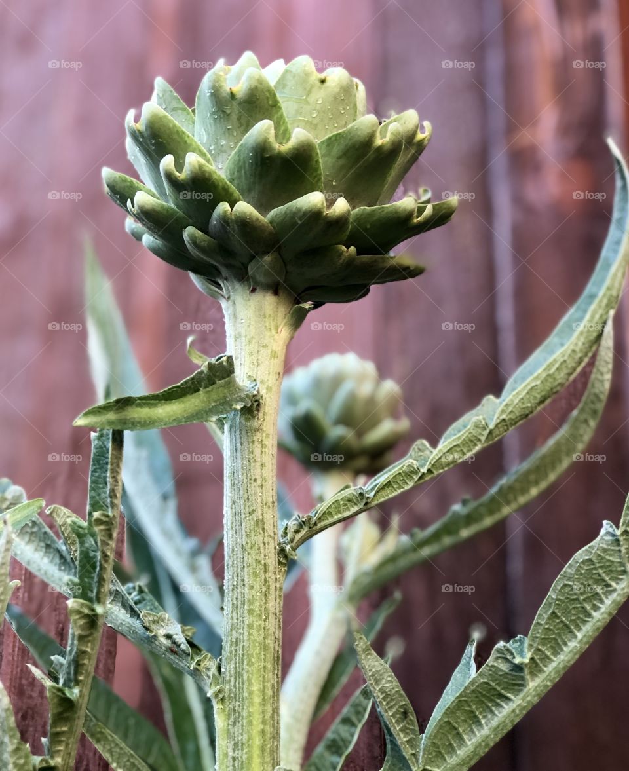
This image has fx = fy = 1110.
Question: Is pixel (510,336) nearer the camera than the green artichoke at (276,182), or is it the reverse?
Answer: green artichoke at (276,182)

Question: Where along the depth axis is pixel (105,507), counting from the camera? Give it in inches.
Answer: 11.7

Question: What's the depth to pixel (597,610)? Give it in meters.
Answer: 0.306

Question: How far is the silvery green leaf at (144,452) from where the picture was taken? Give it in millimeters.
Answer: 444

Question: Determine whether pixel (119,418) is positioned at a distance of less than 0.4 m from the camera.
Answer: yep

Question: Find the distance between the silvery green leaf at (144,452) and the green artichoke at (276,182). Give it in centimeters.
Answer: 16.2

